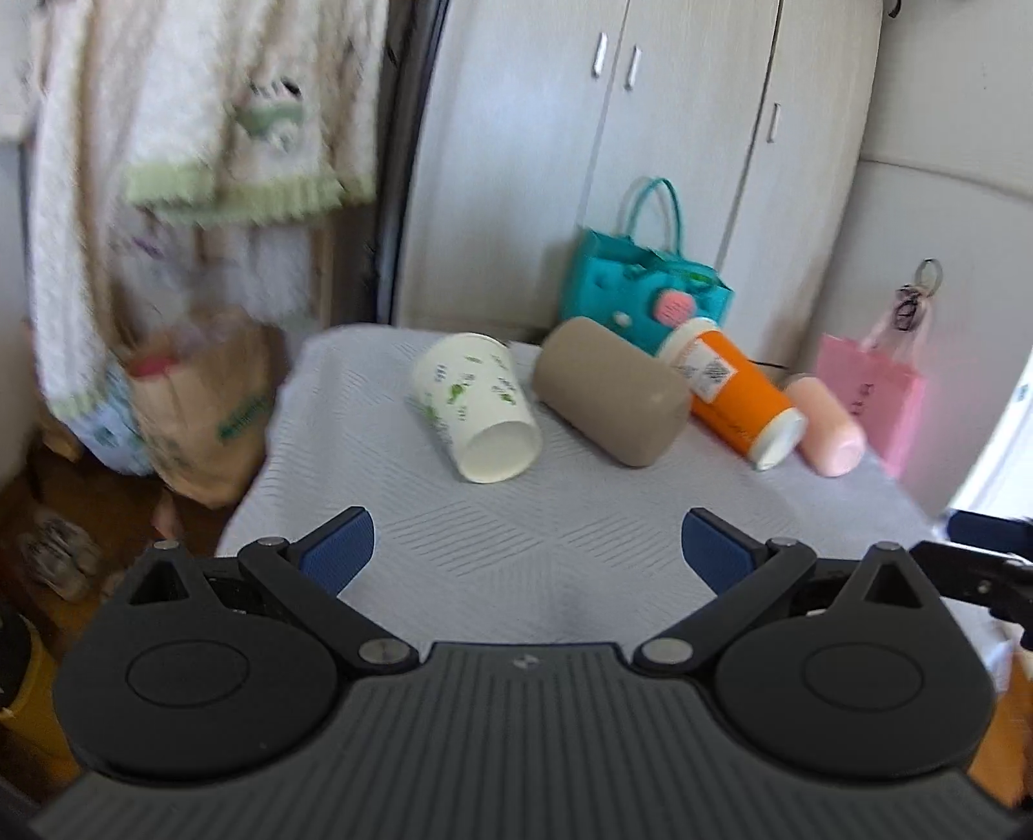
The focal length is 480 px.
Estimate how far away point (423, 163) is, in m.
0.820
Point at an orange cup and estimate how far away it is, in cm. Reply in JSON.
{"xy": [751, 415], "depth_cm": 36.3}
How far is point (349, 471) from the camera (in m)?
0.272
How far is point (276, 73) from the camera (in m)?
0.439
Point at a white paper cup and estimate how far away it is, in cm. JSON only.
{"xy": [468, 392], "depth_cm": 28.2}
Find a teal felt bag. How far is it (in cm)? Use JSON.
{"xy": [618, 278], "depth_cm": 79.4}
